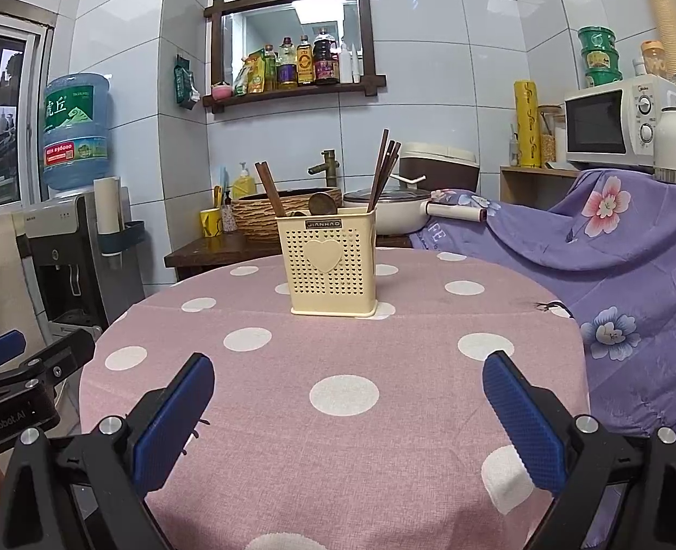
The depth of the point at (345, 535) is 6.8 inches.
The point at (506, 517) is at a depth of 6.5 inches.
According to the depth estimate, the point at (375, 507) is 7.6 inches from the camera.
